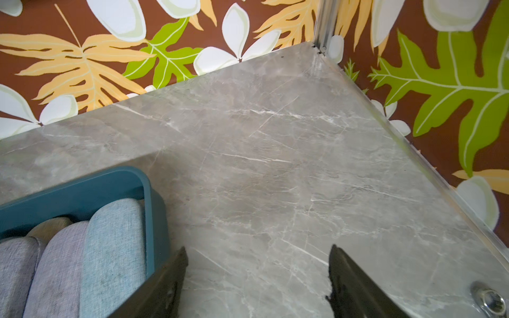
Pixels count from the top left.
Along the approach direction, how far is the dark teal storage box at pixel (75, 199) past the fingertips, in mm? Still 136mm.
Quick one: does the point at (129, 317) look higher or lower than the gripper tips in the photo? The point at (129, 317) is lower in the photo.
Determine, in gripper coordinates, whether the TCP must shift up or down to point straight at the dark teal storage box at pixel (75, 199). Shift down.
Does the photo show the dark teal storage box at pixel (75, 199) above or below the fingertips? In the photo, the dark teal storage box at pixel (75, 199) is above the fingertips.
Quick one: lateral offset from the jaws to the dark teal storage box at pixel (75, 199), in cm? Close to 25.3cm left.
